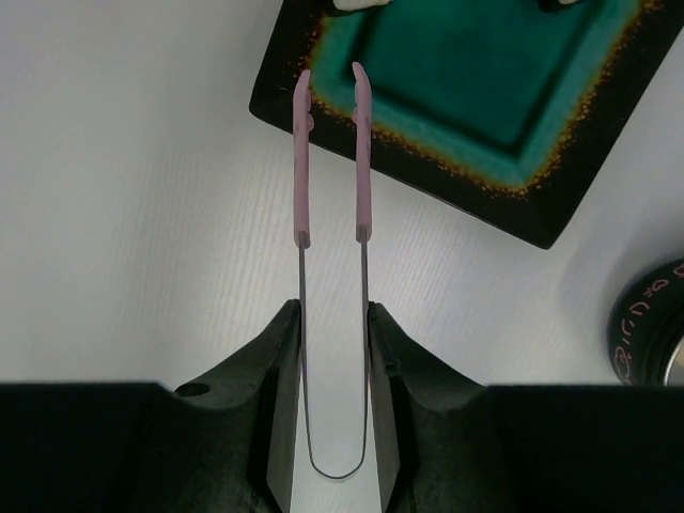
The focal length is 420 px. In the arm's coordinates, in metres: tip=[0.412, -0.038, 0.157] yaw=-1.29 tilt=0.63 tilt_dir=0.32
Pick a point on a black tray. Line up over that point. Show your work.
Black tray: at (534, 214)
Going straight down, the gripper lands at: (345, 238)
Offset right in the picture ≈ 0.118 m
Offset up in the picture ≈ 0.023 m
Picture right, in the arm's axes = (cos(yaw), sin(yaw)) = (cos(-1.29), sin(-1.29)) = (0.277, -0.961)
Picture up, in the arm's axes = (-sin(yaw), cos(yaw)) = (0.961, 0.277)
Move = offset right × picture right + offset up × picture up = 0.118 × (0.277, -0.961) + 0.023 × (0.961, 0.277) = (0.055, -0.107) m
Goal = tip + move = (0.412, -0.038) + (0.055, -0.107) = (0.467, -0.145) m
Length of the move = √(0.055² + (-0.107)²) = 0.120 m
Lined up before the move (within 0.02 m)? 0.120 ≥ 0.02, so no
